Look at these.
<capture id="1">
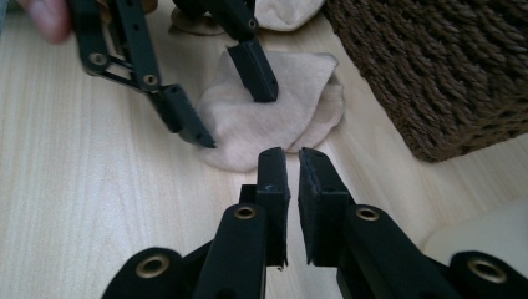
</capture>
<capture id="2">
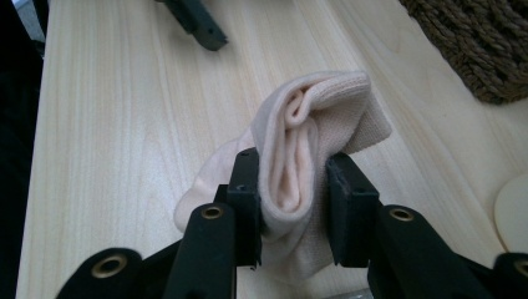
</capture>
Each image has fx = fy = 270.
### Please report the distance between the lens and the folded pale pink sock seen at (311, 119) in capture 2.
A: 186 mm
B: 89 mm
B: 89 mm

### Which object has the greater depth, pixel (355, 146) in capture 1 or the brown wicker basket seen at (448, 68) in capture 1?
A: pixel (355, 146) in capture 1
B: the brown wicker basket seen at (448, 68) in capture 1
A: pixel (355, 146) in capture 1

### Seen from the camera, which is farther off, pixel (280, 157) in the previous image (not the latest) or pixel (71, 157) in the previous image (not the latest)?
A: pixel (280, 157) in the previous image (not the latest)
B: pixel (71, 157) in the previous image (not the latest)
B: pixel (71, 157) in the previous image (not the latest)

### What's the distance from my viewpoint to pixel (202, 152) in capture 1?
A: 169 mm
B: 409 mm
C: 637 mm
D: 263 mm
A: 169 mm

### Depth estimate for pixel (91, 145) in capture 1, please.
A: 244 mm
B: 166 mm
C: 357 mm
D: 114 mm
B: 166 mm

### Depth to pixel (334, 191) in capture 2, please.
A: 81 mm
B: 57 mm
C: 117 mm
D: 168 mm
A: 81 mm

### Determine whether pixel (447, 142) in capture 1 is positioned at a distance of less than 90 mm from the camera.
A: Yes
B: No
B: No

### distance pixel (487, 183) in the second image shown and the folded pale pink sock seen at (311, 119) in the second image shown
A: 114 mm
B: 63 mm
A: 114 mm

